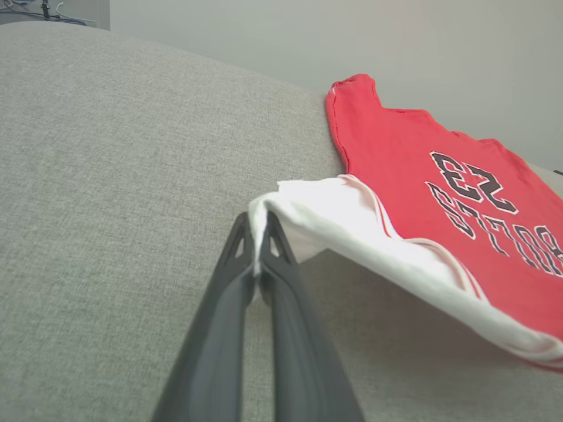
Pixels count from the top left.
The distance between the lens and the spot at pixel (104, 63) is 26cm.
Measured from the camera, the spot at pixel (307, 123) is 30cm away.
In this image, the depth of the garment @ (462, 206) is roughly 29cm.
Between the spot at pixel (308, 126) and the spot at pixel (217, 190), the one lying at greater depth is the spot at pixel (308, 126).
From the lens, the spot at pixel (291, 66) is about 60cm away.
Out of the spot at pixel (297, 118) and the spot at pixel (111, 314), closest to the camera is the spot at pixel (111, 314).
